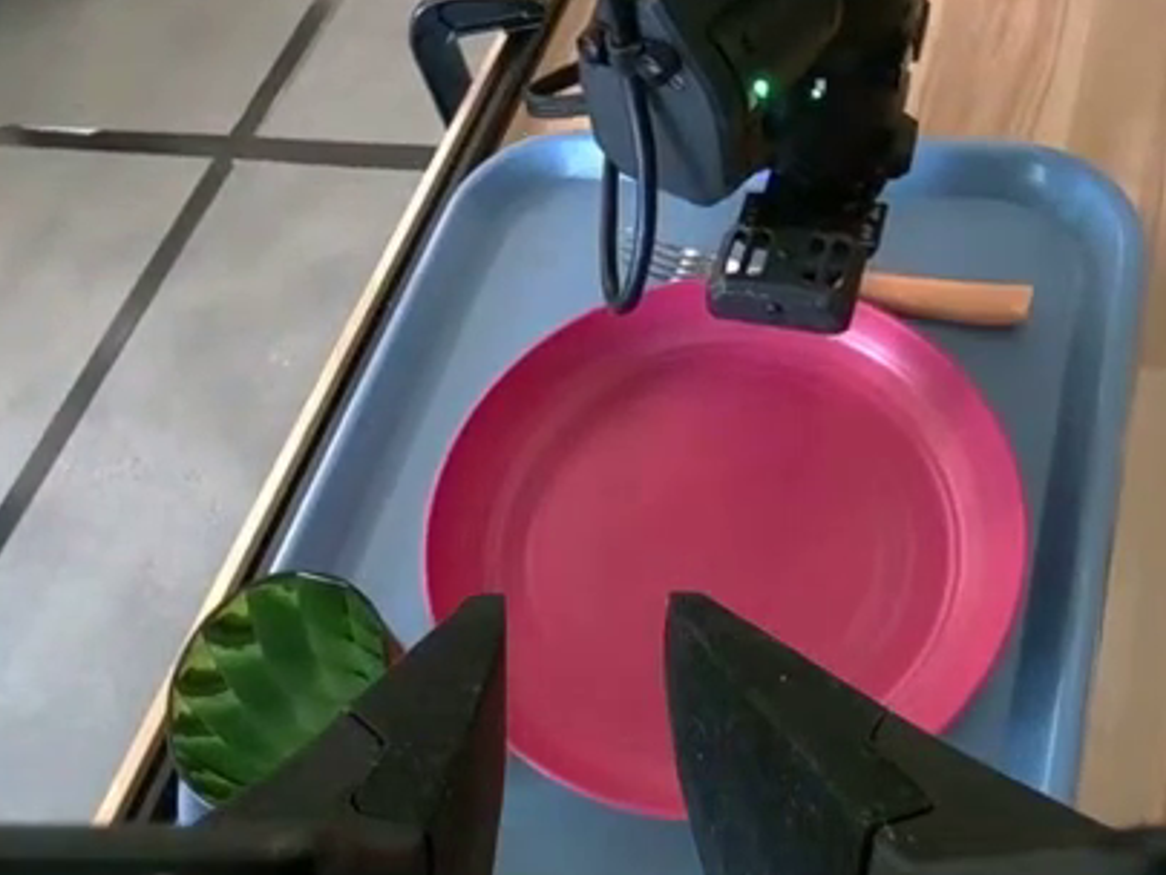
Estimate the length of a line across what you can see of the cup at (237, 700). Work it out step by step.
Actual span ≈ 8.7 cm
Endpoints: (172, 760), (357, 591)
Apparent span = √((357 - 172)² + (760 - 591)²) = 251 px
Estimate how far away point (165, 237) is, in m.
2.12
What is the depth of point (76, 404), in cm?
192.6
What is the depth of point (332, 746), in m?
0.07
